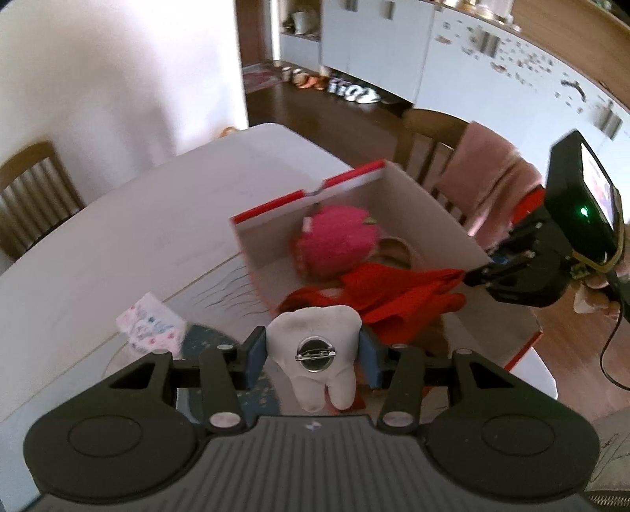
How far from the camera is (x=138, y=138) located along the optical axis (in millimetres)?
987

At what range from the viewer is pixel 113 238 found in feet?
1.358

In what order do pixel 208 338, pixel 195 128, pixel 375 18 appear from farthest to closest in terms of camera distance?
pixel 375 18, pixel 195 128, pixel 208 338

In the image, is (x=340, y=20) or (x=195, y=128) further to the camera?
(x=340, y=20)

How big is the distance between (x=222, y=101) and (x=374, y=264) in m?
1.211

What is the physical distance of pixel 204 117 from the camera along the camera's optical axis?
1149 millimetres

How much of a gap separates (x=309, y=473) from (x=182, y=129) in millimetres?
1364

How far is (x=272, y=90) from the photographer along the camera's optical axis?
2248 millimetres

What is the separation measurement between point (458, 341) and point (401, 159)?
1.820 ft

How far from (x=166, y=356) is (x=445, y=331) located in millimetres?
335

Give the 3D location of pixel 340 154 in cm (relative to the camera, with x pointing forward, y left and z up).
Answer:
(168.6, -16.3, 64.6)

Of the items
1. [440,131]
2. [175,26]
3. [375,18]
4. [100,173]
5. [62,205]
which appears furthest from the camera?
[375,18]

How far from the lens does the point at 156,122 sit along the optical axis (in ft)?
3.289

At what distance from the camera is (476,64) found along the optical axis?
1.236 m

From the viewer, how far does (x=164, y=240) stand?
0.412 metres

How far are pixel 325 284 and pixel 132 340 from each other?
26.2 centimetres

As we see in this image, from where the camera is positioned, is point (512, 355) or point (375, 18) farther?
point (375, 18)

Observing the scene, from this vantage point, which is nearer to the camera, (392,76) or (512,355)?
(512,355)

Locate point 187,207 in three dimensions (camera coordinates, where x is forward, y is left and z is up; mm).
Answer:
(449, 206, 90)

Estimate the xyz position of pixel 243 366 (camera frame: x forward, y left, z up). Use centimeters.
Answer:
(9.7, 2.4, -3.6)

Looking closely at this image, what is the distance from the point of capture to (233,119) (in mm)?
1266

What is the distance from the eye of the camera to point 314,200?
0.333m

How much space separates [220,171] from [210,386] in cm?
48.8
